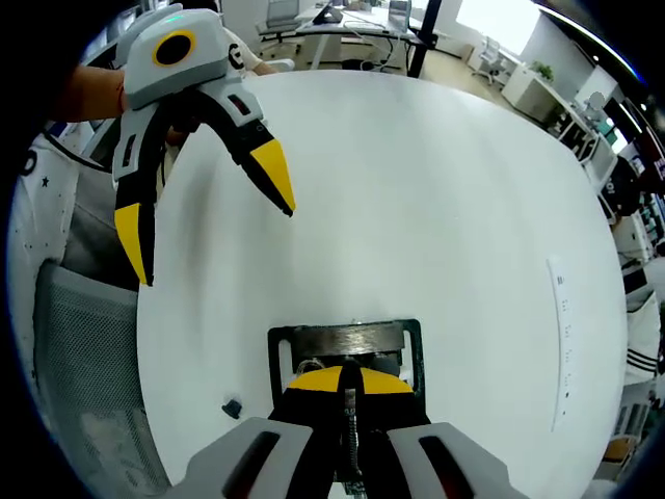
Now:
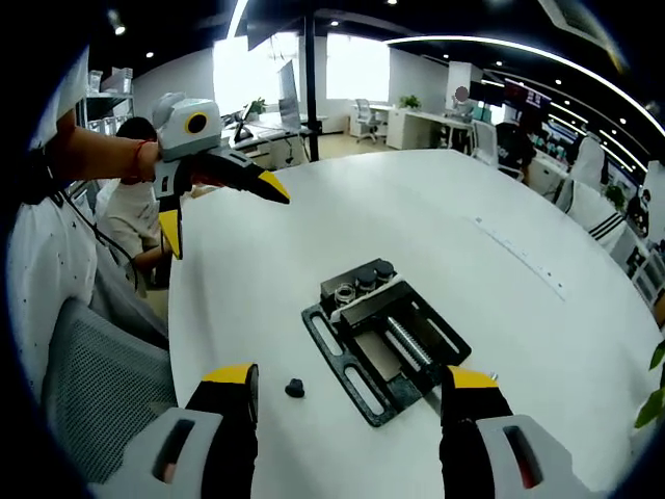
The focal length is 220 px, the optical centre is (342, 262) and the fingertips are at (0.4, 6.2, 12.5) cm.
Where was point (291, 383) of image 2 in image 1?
[229, 404]
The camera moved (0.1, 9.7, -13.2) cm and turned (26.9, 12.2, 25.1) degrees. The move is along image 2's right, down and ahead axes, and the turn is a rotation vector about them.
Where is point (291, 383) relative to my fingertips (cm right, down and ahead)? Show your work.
Match in image 1: (229, 404)
Lens distortion: too large to triangulate
Estimated depth ≈ 17.8 cm
Right of the camera ≈ -4.7 cm
Down from the camera ≈ 11.2 cm
Offset = (right, down, depth) − fingertips = (-4.7, 11.2, 17.8) − (0.4, 6.2, 12.5) = (-5.1, 5.0, 5.3) cm
Is that point where the fingertips would close? no
